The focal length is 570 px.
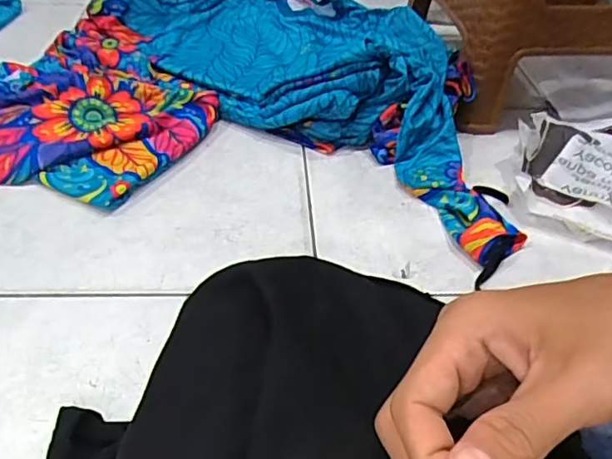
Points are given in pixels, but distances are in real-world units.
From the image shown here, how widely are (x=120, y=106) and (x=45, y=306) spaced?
0.330 meters

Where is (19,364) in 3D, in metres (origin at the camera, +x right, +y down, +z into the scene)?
(-0.258, 0.122, 0.505)

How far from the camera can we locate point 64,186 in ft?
2.234

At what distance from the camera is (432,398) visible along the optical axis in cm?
21.4

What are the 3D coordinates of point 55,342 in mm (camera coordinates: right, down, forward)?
(-235, 106, 527)

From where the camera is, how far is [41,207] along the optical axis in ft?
2.176

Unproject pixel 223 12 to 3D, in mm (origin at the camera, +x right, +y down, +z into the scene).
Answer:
(-143, -371, 1019)

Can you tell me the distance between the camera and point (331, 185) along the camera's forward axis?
72.8cm

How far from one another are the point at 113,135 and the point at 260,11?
41.1cm

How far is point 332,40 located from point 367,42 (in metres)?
0.215

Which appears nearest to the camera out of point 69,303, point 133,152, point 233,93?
point 69,303

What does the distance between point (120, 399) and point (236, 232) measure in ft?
0.780

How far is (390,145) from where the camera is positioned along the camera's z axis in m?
0.772

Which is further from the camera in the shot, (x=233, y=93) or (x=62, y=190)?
(x=233, y=93)

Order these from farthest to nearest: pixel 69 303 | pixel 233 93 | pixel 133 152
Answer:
pixel 233 93 → pixel 133 152 → pixel 69 303

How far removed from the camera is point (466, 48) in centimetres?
81.9

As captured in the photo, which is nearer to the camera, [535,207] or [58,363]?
[58,363]

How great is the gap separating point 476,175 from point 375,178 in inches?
5.49

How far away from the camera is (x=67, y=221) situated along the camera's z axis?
64.8cm

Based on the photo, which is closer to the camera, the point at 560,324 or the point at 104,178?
the point at 560,324

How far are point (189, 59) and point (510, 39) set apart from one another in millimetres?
463

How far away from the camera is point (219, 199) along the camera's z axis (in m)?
0.700

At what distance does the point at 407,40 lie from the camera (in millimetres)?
846
